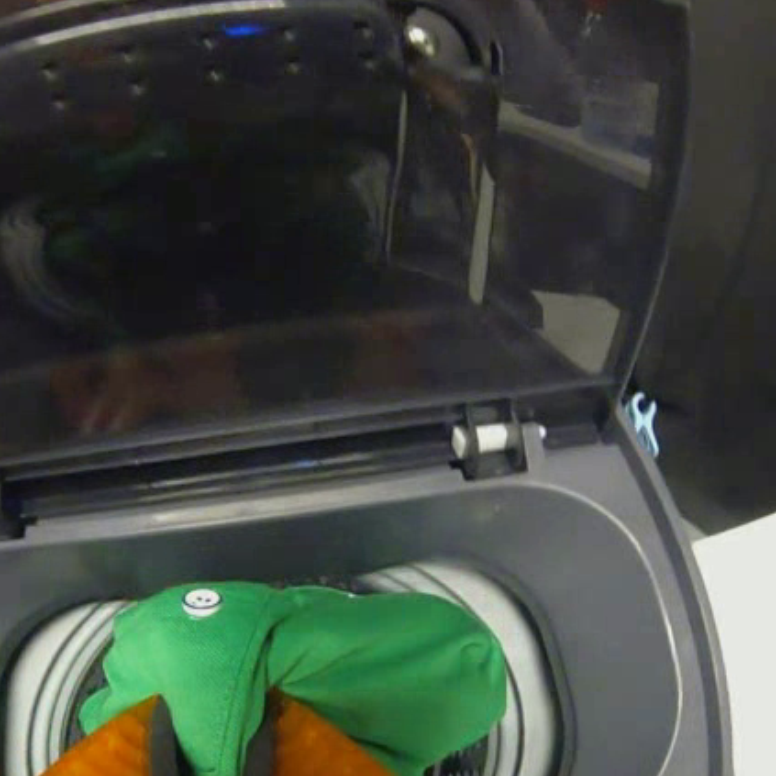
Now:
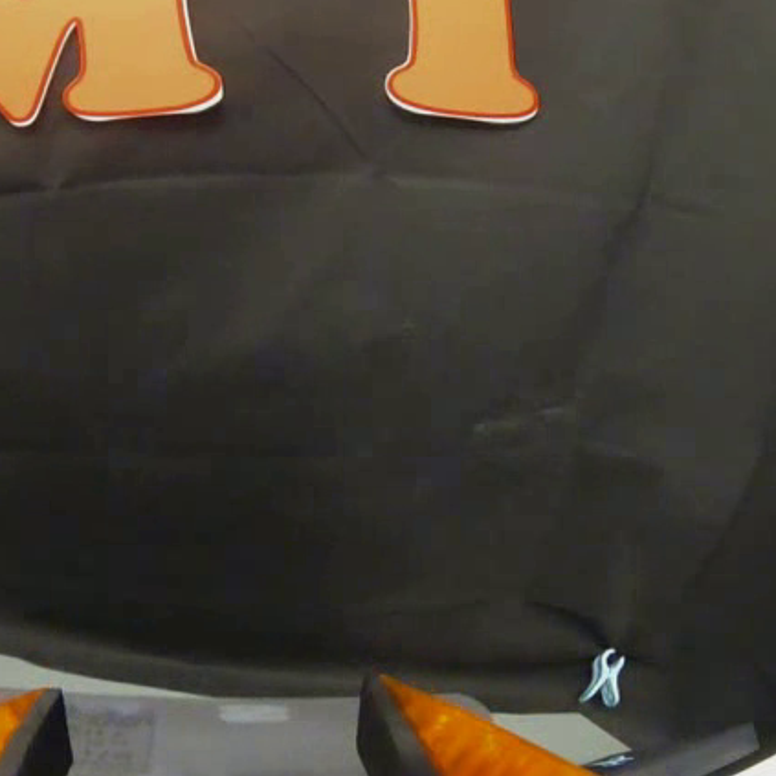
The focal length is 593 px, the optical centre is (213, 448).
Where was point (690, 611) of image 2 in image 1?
[708, 351]
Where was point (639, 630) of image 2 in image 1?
[667, 366]
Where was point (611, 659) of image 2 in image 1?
[642, 405]
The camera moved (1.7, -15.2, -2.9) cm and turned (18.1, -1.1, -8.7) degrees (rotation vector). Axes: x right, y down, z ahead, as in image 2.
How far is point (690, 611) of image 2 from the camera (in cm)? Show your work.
Match in image 1: (708, 351)
Lens distortion: too large to triangulate
Depth ≈ 70.1 cm
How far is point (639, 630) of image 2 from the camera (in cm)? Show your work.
Match in image 1: (667, 366)
Lens distortion: too large to triangulate
Depth ≈ 76.8 cm
